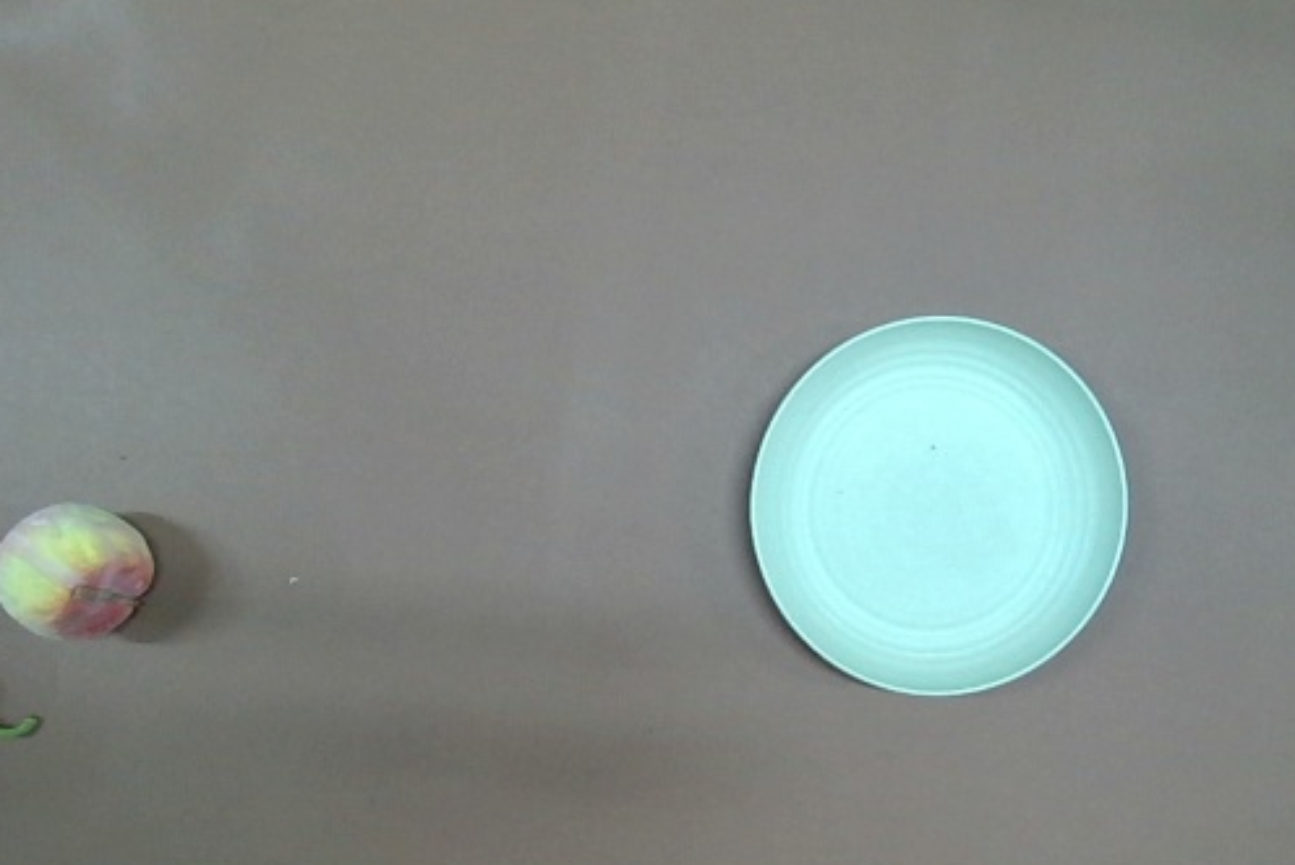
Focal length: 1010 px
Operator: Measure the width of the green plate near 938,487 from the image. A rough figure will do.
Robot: 23 centimeters
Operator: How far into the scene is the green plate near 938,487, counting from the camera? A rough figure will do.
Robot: 62 centimeters
